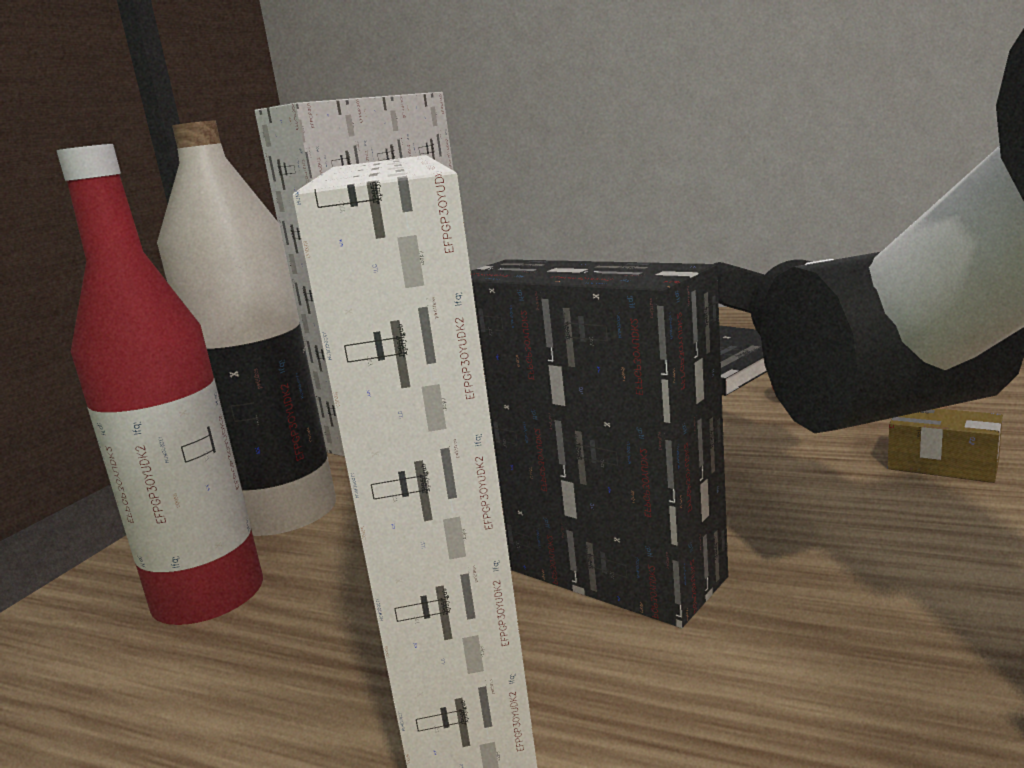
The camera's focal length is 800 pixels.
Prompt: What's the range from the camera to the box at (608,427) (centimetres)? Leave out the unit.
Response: 44.5

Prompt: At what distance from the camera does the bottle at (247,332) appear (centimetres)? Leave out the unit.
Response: 58.2

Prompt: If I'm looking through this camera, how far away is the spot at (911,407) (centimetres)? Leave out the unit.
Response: 39.8

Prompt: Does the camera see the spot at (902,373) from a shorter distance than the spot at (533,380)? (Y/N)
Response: Y

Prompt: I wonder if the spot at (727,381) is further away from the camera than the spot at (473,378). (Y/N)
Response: Y

